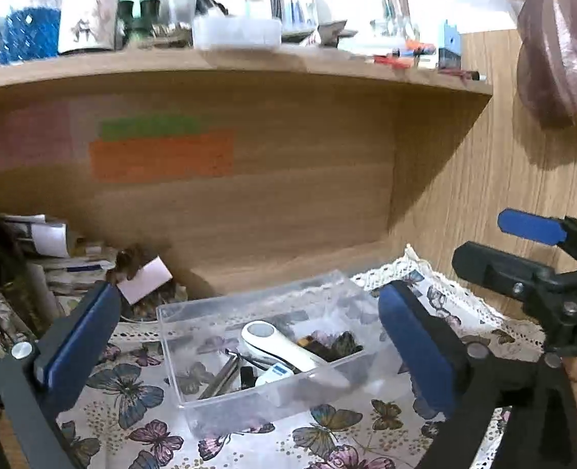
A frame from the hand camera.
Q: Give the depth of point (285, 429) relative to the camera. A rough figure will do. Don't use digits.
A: Eleven inches
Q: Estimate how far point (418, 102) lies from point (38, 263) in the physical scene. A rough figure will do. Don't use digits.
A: Twenty-four inches
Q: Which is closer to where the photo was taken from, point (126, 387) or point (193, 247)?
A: Point (126, 387)
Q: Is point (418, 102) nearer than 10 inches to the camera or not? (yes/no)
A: No
